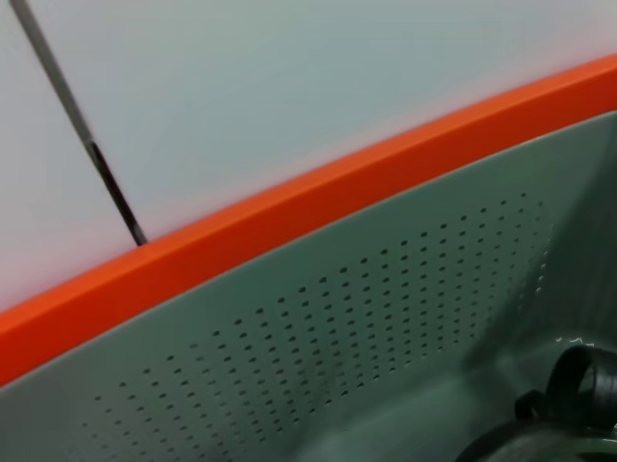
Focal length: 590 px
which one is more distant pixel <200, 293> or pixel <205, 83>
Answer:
pixel <200, 293>
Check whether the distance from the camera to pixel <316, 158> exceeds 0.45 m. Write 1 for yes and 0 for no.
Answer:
0
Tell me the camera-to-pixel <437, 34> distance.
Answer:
roughly 0.211 m
